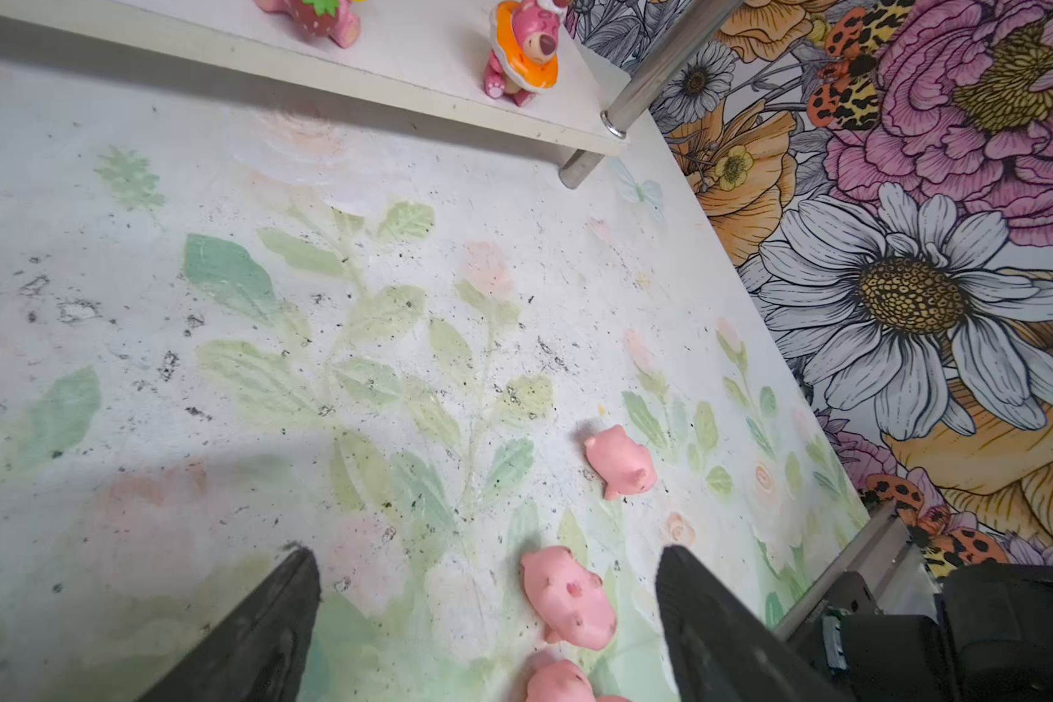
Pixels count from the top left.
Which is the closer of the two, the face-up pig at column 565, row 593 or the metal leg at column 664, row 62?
face-up pig
